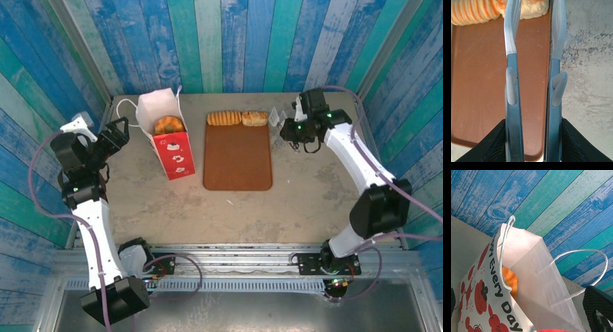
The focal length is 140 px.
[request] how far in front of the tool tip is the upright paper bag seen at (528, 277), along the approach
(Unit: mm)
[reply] 211 mm more.
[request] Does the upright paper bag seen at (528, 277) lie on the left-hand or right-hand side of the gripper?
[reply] Confirmed: right.
